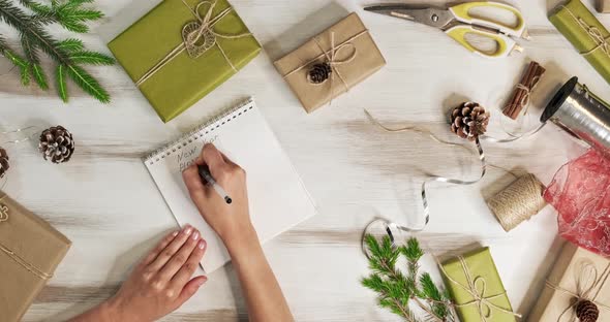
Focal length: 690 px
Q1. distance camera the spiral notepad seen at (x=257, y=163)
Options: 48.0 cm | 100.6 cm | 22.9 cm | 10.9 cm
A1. 100.6 cm

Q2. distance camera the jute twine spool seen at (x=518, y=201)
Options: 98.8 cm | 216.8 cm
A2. 98.8 cm

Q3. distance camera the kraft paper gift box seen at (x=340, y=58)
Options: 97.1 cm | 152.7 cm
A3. 97.1 cm

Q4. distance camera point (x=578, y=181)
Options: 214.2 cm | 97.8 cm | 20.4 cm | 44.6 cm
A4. 97.8 cm

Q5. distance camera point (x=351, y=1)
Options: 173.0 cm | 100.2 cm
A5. 100.2 cm

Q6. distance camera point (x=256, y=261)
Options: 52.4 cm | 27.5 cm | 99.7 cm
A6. 99.7 cm

